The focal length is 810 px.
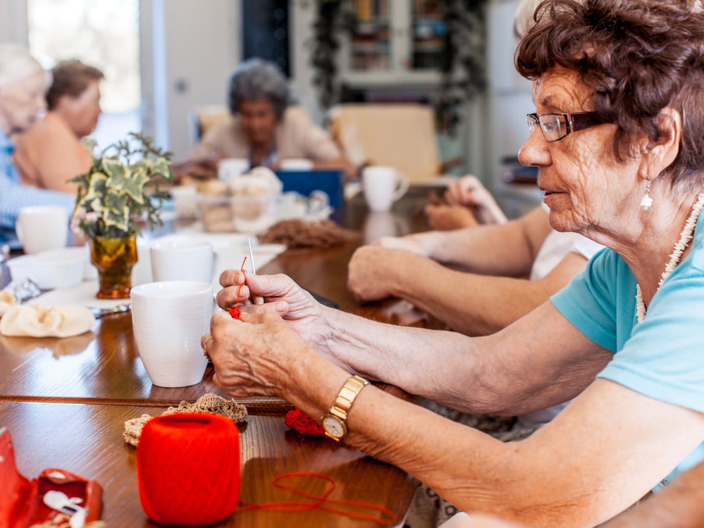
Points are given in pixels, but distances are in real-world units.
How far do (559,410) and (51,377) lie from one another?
890mm

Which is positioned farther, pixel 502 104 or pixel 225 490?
pixel 502 104

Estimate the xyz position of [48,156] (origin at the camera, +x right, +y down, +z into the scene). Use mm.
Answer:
(-1037, -369, 2739)

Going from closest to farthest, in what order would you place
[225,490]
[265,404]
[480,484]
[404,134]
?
[225,490] → [480,484] → [265,404] → [404,134]

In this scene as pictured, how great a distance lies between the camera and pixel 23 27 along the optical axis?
5.72 meters

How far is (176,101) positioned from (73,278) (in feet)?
16.5

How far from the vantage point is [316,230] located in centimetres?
205

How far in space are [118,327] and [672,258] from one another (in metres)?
0.84

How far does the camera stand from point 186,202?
99.6 inches

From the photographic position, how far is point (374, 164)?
5211mm

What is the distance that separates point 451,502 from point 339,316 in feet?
1.14

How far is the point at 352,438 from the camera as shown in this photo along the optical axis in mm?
846

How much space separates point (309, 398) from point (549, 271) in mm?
758

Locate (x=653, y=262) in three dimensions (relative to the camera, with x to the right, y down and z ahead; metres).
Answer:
(0.37, 0.00, 1.00)

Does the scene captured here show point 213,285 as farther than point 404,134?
No

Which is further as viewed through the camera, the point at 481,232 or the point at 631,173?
the point at 481,232

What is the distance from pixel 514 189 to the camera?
5.76m

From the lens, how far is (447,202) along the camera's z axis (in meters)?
2.57

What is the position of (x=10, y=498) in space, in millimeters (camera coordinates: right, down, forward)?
(-292, 201, 685)

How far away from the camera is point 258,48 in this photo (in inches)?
265

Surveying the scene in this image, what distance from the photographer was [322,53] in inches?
261

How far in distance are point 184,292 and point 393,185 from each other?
1.74 m

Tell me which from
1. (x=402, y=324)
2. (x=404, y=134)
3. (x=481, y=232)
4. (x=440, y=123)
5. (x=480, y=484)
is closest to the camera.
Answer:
(x=480, y=484)
